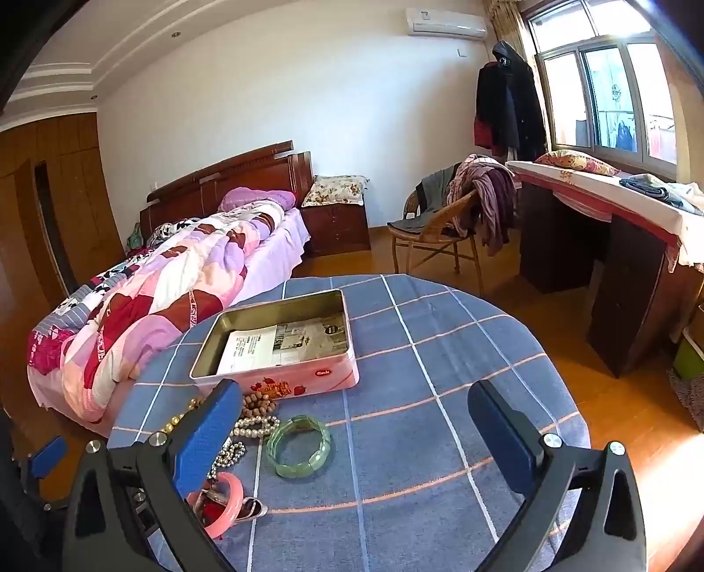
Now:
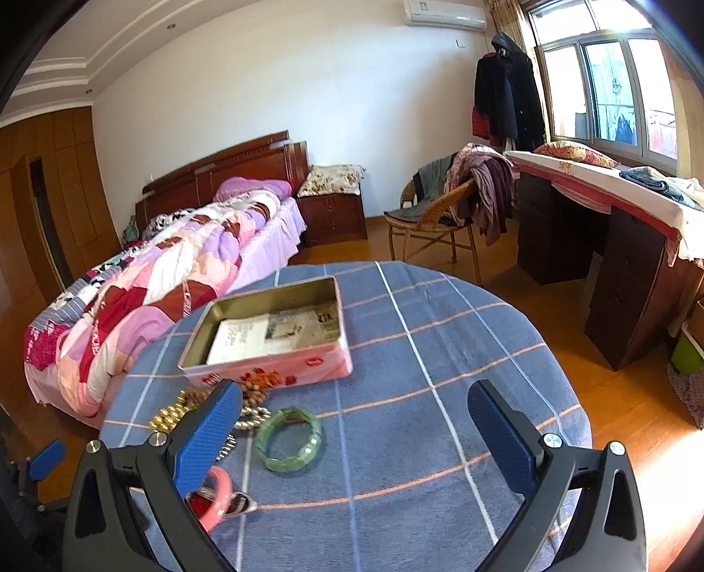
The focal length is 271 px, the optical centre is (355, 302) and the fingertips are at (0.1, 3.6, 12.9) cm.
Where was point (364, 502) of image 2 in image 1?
[371, 506]
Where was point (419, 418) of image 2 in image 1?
[424, 426]
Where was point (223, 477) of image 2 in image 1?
[235, 483]
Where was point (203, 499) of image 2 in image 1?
[215, 504]
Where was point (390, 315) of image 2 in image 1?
[395, 327]
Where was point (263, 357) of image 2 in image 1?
[272, 368]
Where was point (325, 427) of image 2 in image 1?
[334, 435]
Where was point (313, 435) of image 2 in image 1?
[323, 443]
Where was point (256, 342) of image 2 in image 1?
[264, 352]
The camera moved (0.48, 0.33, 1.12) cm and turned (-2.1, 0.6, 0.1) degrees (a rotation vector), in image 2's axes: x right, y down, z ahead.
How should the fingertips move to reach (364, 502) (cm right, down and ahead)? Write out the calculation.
In image 1: (371, 506)
Lens distortion: too large to triangulate
Depth by eye ≈ 16.1 cm
Right of the camera ≈ 0.7 cm
Down from the camera ≈ 14.8 cm
Offset = (right, down, depth) - fingertips = (0.7, 14.8, 16.1) - (0.1, 3.6, 12.9) = (0.6, 11.2, 3.2) cm
Between the fingers? no
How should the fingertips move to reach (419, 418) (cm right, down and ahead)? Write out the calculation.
In image 1: (424, 426)
Lens distortion: too large to triangulate
Depth by eye ≈ 21.8 cm
Right of the camera ≈ 5.7 cm
Down from the camera ≈ 10.2 cm
Offset = (right, down, depth) - fingertips = (5.7, 10.2, 21.8) - (0.1, 3.6, 12.9) = (5.6, 6.6, 8.9) cm
Between the fingers? no
